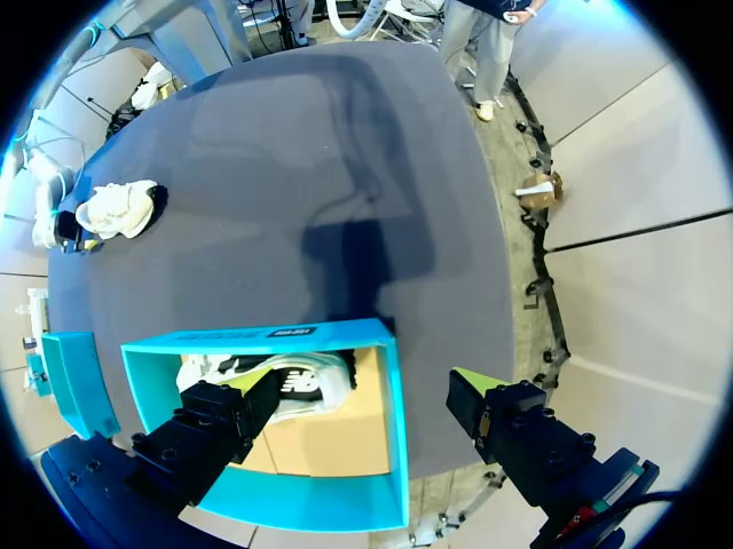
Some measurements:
What's the distance from my viewpoint to the surface at (304,420) in centimetres?
33.7 centimetres
How far would I have to move to get from the surface at (416,332) to the surface at (433,161) in a straight line in centimetres?
28.4 centimetres
Give the range difference of the surface at (525,350) relative to the surface at (433,161). [centimetres]
79.3 centimetres
Given the surface at (416,332) and the surface at (542,160), return the one closer to the camera.
the surface at (416,332)
Let me know the depth of the surface at (386,255). [centimetres]
35.7 centimetres
